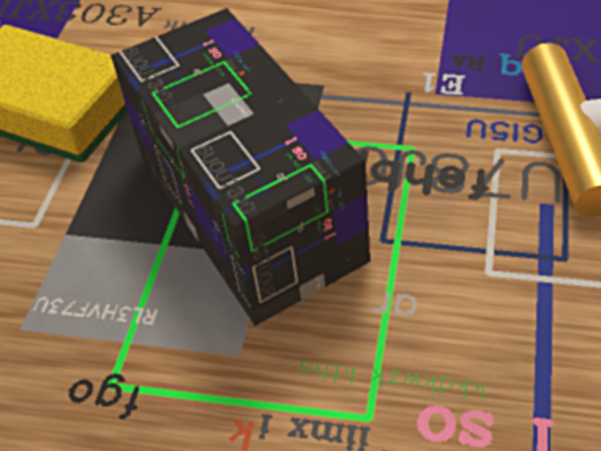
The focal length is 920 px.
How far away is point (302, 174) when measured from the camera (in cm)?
40.7

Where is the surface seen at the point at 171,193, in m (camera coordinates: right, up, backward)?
(-0.068, 0.018, -0.494)

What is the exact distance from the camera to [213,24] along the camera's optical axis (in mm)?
477

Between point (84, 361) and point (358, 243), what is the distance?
0.140 m

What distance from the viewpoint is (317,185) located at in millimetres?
403

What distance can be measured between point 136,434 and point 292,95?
0.552ft

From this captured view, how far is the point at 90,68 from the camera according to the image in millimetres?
533

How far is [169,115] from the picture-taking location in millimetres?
437

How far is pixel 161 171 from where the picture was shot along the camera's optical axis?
489 millimetres

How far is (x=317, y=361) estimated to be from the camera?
0.437 m

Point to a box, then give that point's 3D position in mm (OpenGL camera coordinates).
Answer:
[246, 161], at (-24, 29, -414)

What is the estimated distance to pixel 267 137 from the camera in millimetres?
422

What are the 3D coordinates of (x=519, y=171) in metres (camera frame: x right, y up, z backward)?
(0.121, 0.030, -0.498)
